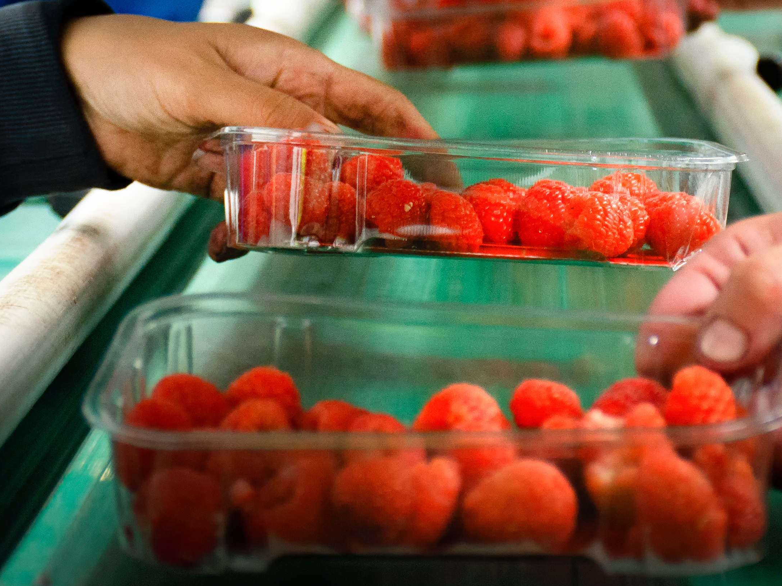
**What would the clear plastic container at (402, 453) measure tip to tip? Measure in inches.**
6.6

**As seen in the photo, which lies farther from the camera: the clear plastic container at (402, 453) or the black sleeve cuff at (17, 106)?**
black sleeve cuff

